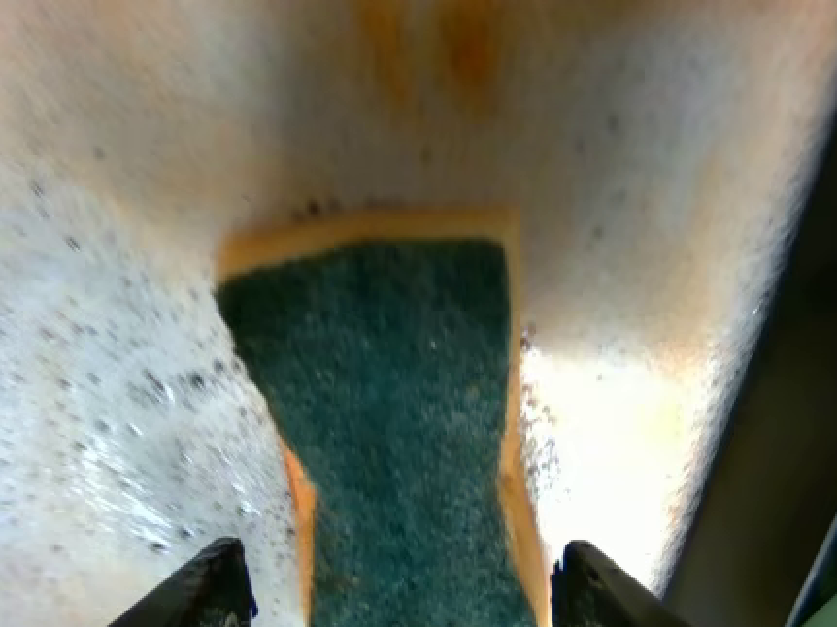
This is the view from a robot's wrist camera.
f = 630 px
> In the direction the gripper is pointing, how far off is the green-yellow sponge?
0.022 m.
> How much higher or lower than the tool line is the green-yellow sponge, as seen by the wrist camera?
Up 0.006 m.
